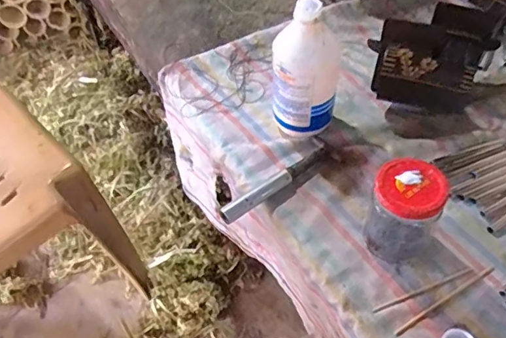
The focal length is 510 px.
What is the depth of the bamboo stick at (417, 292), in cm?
49.2
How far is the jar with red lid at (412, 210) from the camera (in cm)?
49.2
